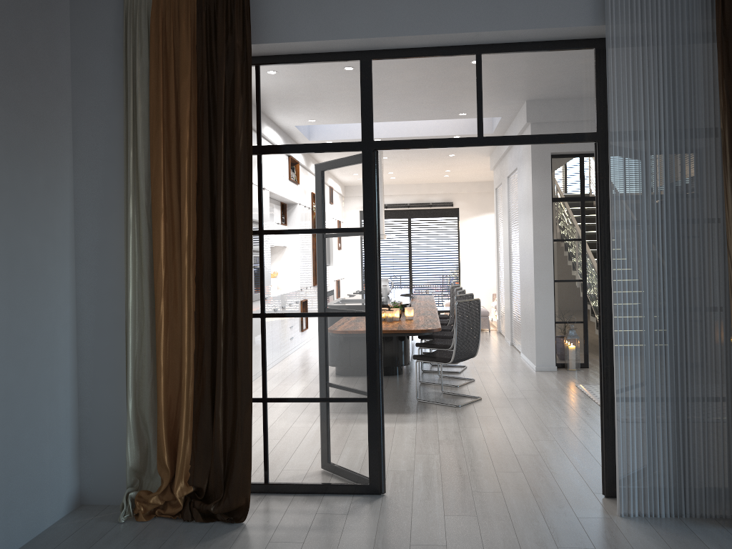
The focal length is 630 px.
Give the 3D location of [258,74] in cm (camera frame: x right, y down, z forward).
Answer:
(-67, -113, 392)

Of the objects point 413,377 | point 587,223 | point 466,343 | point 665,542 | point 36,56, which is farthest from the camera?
point 587,223

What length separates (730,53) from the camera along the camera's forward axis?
333 centimetres

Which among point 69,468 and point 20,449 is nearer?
point 20,449

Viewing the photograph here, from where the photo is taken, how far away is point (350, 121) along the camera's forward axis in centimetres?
387

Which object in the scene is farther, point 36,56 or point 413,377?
point 413,377

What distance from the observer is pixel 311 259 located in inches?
153

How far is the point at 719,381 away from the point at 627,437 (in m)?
0.57

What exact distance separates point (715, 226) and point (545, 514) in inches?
71.8

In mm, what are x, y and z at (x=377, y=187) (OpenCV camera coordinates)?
(72, -426, 3843)

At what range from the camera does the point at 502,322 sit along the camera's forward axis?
11499 mm

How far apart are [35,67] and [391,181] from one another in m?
12.6

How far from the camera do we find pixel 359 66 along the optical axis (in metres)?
3.86

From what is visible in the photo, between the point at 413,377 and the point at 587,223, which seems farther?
the point at 587,223

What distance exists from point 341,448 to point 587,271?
695cm

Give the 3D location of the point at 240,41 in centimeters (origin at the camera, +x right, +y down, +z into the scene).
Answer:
(-71, -123, 360)

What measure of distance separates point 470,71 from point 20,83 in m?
2.49

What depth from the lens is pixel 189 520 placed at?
3.50 metres

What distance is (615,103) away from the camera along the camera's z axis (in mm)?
3471

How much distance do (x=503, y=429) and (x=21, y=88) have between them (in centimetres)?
420

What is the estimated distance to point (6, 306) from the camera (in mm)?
3172

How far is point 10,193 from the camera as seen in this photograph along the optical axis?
10.6 feet

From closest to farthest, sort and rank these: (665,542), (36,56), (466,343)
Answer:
(665,542)
(36,56)
(466,343)
